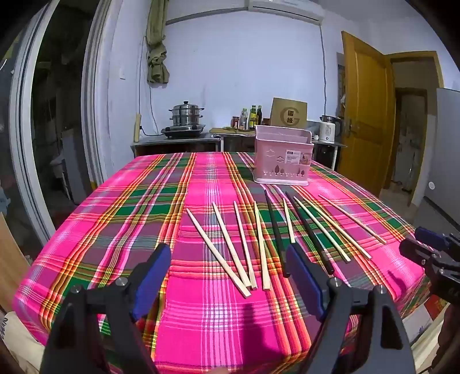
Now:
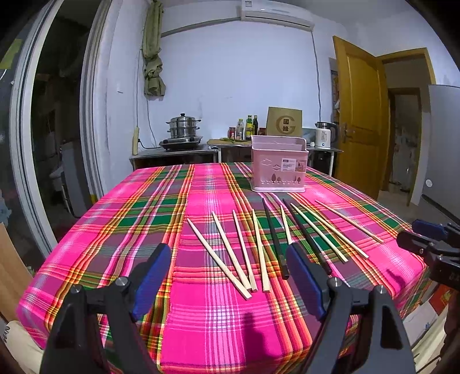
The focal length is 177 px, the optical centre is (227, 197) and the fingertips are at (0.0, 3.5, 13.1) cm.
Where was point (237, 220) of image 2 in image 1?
[238, 212]
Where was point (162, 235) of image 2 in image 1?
[159, 225]
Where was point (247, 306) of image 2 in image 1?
[245, 305]
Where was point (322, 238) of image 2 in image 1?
[325, 234]
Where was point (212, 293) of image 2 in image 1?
[209, 290]
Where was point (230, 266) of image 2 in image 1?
[230, 261]
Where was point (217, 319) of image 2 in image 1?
[214, 318]
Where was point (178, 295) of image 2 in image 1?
[174, 290]
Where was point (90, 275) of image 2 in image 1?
[85, 267]
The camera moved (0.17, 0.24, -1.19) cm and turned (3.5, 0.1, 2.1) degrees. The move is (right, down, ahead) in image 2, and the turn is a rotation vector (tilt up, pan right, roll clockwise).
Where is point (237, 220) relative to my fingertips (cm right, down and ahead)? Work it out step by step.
Match in image 1: (238, 212)
Lens distortion: small
Corrected for the turn = (238, 212) rotated by (-3.5, -0.1, -2.1) degrees = (239, 223)
Disparity in y = 223 − 220 = 3 px, too small to triangulate
Depth by eye ≈ 31.6 cm
Right of the camera = (x − centre x) × depth ÷ focal length = (237 − 227) × 31.6 ÷ 177 = 1.8 cm
Down from the camera = (y − centre y) × depth ÷ focal length = (220 − 197) × 31.6 ÷ 177 = 4.1 cm
Offset = (right, down, depth) − fingertips = (1.8, 4.1, 31.6) − (0.0, 3.5, 13.1) = (1.8, 0.6, 18.5) cm
If I closed now, would that point be between the fingertips? no
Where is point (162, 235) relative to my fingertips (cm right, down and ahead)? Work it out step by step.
Match in image 1: (159, 225)
Lens distortion: small
Corrected for the turn = (159, 225) rotated by (-3.5, -0.1, -2.1) degrees = (159, 239)
Disparity in y = 239 − 235 = 4 px, too small to triangulate
Depth by eye ≈ 27.1 cm
Right of the camera ≈ -10.7 cm
Down from the camera ≈ 6.2 cm
Offset = (right, down, depth) − fingertips = (-10.7, 6.2, 27.1) − (0.0, 3.5, 13.1) = (-10.7, 2.7, 14.0) cm
If I closed now, would that point be between the fingertips? no
